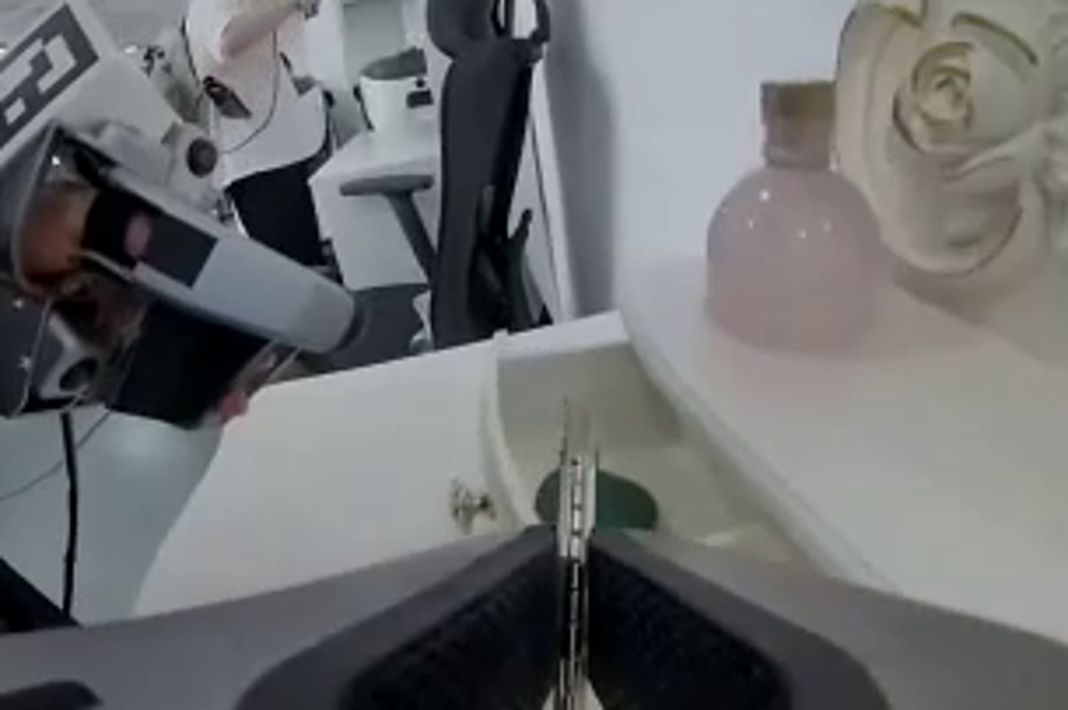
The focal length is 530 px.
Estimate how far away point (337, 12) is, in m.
2.74
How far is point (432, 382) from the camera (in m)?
0.38
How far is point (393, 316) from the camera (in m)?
1.19
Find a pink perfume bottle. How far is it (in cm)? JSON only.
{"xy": [796, 250], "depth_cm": 20.0}
